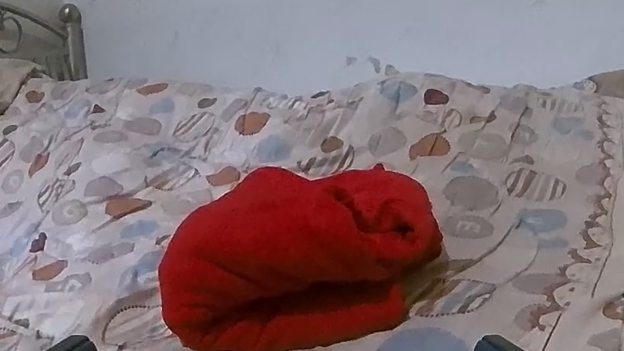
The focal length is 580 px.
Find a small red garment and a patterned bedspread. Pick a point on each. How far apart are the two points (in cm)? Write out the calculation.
Small red garment: at (288, 262), depth ~ 39.9 cm
Patterned bedspread: at (585, 245), depth ~ 50.5 cm
Difference across the image ~ 28.7 cm
Depth difference = 50.5 - 39.9 = 10.6 cm
Distance = sqrt(difference across the image**2 + depth difference**2) = sqrt(28.7**2 + 10.6**2) = 30.6 cm
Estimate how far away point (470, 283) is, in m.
0.47
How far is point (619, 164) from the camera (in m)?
0.66
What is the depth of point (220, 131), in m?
0.94
